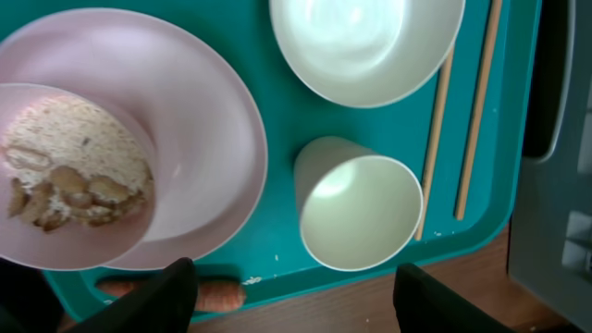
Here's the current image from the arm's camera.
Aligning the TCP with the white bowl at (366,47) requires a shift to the right.
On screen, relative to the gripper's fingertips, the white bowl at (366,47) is higher.
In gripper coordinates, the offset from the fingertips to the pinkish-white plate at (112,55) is 12.1 centimeters left, 5.3 centimeters up and 13.7 centimeters forward.
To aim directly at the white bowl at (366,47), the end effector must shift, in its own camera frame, up.
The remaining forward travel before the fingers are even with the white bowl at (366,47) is 17.2 centimeters.
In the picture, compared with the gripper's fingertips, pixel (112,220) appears higher.
